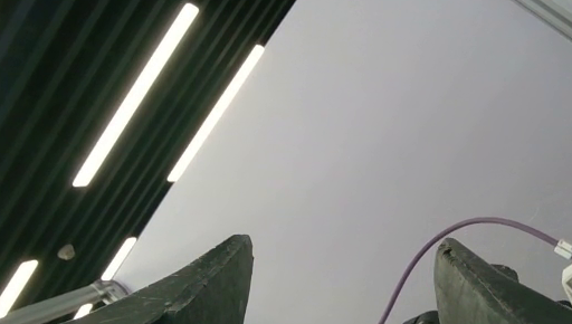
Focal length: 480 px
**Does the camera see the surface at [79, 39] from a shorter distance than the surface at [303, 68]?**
No.

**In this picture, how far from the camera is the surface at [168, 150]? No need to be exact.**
11 ft.

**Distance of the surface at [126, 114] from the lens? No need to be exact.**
9 ft.

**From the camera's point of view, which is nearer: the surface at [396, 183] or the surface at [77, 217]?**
The surface at [396, 183].

